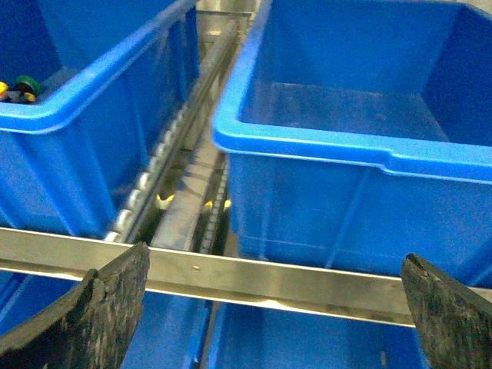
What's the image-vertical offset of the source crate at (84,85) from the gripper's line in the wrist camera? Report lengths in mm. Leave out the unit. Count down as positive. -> -16
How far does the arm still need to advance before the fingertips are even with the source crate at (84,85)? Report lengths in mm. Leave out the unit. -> 187
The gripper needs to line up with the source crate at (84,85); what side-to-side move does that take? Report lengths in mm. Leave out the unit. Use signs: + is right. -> -144
